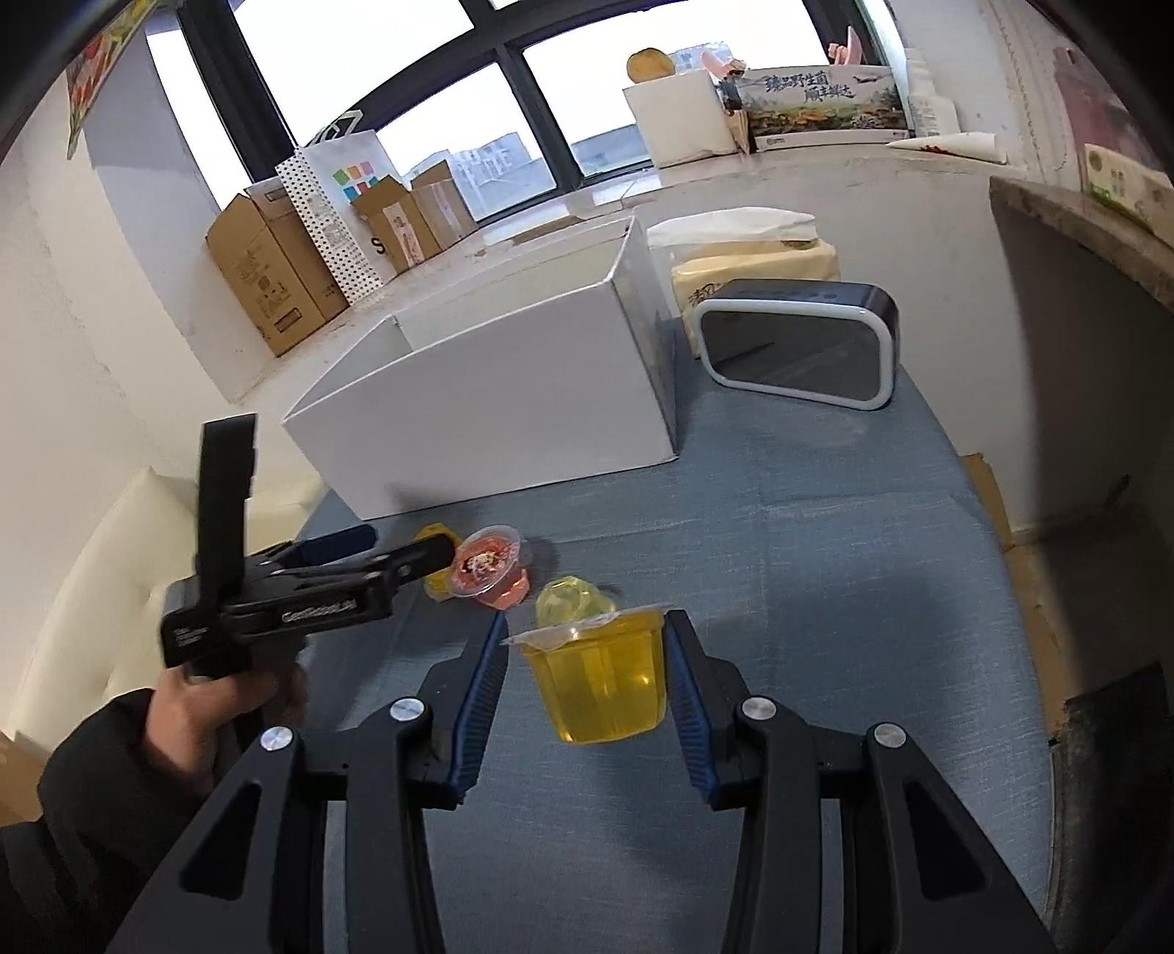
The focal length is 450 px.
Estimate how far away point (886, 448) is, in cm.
21.3
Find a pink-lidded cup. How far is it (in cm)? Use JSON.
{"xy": [486, 571], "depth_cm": 22.8}
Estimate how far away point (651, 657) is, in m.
0.105
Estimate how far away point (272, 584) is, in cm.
17.5
